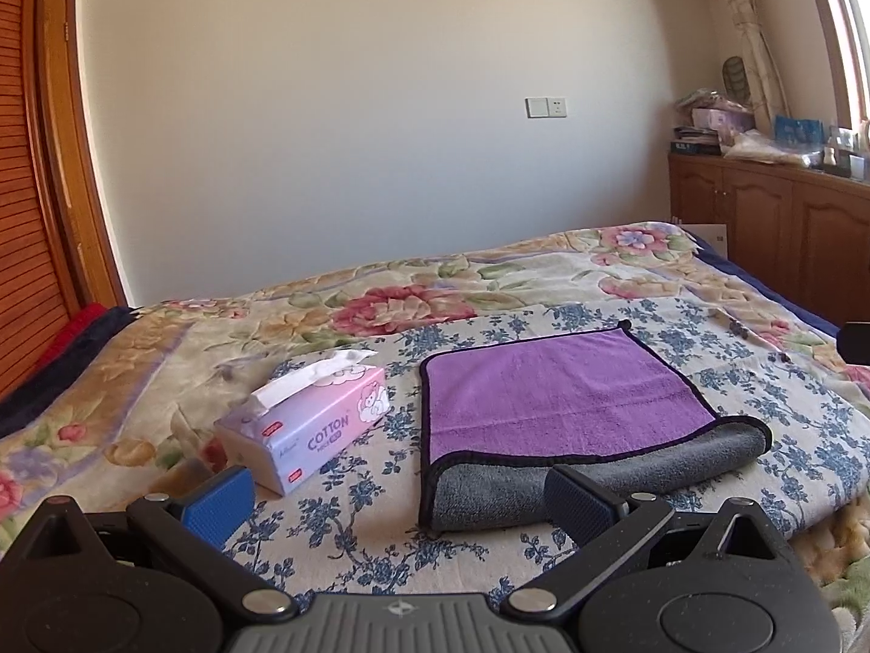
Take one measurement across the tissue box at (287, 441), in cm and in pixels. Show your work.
True size ~ 17.0 cm
Edges: (230, 462), (389, 404)
Size in the image = sqrt((389 - 230)**2 + (462 - 404)**2) = 169 px
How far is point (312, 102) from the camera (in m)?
1.520
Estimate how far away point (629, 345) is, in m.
0.522
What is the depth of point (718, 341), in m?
0.499
